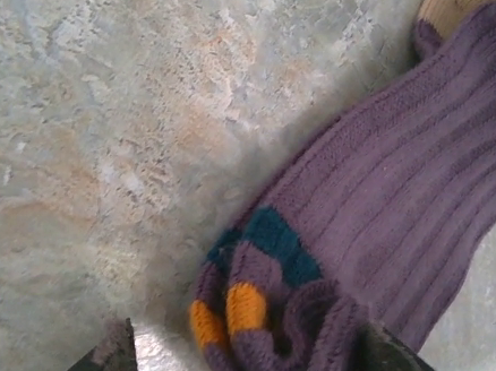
Prompt: Reading the image line by line, starting at the top like a page of text, which of the small roll at pixel (278, 354) or the dark purple sock at pixel (413, 173) comes later?
Response: The small roll

Prompt: If only the right half of the picture were kept, would the dark purple sock at pixel (413, 173) be cropped out?
Response: No

Prompt: Would a robot be mistaken if it reported that the dark purple sock at pixel (413, 173) appears right of the small roll at pixel (278, 354) in the camera image?
Response: No

Prompt: If the photo is cropped starting at the lower edge, would the dark purple sock at pixel (413, 173) be removed before the small roll at pixel (278, 354)?
Response: No

